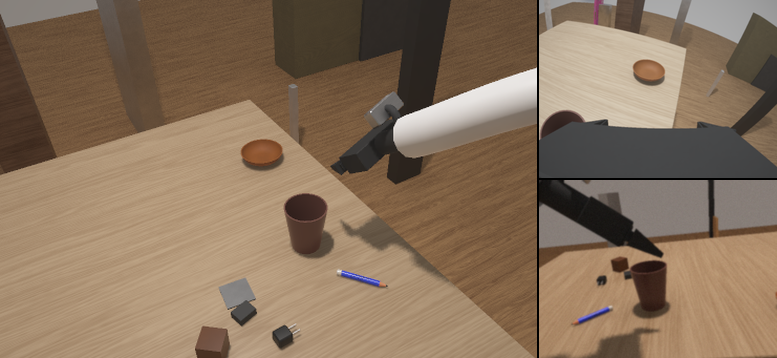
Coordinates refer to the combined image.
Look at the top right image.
Which object has the greater depth, the bowl at (649,70) or the surface at (757,37)?
The surface at (757,37).
what depth is the surface at (753,80) at
Roughly is fine. Spell it out.
Two hundred fourteen centimetres.
Find the distance between the surface at (757,37) and the bowl at (649,70). Roughly is fine. Spell it out.
Two hundred ten centimetres.
Out of the surface at (639,3) and the surface at (644,38), which is closer in?
The surface at (644,38).
In terms of distance from the camera, does the surface at (738,53) exceed the surface at (583,112)? Reply YES or NO.
YES.
Depth estimate for the surface at (763,143), please. Roughly is fine. Spell it out.
One hundred twenty-nine centimetres.
